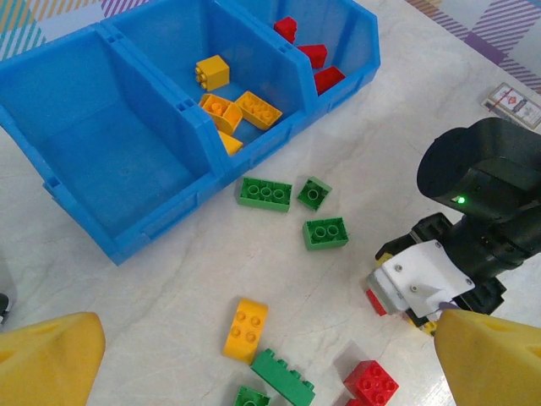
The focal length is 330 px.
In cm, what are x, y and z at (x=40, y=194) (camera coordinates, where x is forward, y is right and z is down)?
(41.0, -28.2, -1.3)

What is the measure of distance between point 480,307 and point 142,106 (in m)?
0.43

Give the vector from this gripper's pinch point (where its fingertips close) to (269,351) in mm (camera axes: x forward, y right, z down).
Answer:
(237, 3, 112)

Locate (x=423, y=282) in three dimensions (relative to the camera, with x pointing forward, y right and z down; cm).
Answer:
(27.4, 13.1, 6.5)

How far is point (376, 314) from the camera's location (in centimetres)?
38.1

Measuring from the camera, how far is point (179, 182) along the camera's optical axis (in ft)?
1.42

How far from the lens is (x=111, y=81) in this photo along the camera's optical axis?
1.472 feet

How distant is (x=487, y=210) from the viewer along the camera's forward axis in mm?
237

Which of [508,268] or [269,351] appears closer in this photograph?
[508,268]

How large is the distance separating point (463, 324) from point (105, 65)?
1.577ft

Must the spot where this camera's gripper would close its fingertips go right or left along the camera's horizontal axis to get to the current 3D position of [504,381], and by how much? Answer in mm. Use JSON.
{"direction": "right", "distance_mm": 49}

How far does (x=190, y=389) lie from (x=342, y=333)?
17.1 cm

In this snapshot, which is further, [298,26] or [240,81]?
[298,26]

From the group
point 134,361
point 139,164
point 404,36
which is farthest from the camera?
point 404,36

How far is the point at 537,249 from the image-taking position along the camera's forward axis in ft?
0.83

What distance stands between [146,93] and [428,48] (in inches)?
20.69

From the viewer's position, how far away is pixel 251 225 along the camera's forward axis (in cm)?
41.7

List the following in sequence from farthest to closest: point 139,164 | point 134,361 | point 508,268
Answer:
point 139,164, point 134,361, point 508,268

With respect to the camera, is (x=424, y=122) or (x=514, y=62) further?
(x=514, y=62)

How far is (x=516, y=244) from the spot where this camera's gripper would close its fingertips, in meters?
0.25

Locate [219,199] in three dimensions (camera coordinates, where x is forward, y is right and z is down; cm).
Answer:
(43.0, -6.0, -0.7)

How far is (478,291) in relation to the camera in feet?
0.97

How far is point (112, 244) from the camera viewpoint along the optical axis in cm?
33.2

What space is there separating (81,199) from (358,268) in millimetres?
352

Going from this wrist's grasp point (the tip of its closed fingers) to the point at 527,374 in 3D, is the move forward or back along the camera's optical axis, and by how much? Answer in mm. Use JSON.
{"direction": "back", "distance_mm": 30}

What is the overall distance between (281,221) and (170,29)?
12.07 inches

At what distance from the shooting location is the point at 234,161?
1.291 feet
